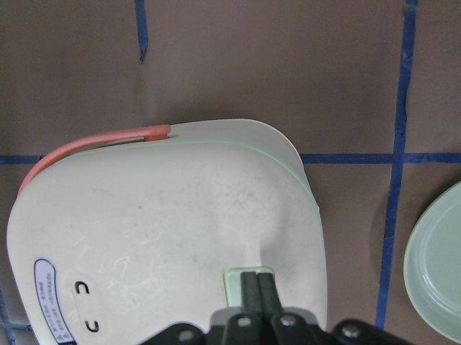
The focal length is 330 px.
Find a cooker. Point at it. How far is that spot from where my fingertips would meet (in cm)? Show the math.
Where the fingertips would meet: pixel (257, 295), depth: about 16.0 cm
Cooker: pixel (165, 231), depth: about 16.7 cm
Ahead = object depth - fingertip depth = 16.7 - 16.0 = 0.7 cm
Right of the fingertips: about -4.6 cm
Down from the fingertips: about -3.0 cm
Total distance = sqrt(ahead^2 + right^2 + down^2) = sqrt(0.7^2 + (-4.6)^2 + (-3.0)^2) = 5.5 cm
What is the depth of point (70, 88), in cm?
34.6
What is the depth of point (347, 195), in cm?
33.5
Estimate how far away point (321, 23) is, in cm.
29.5
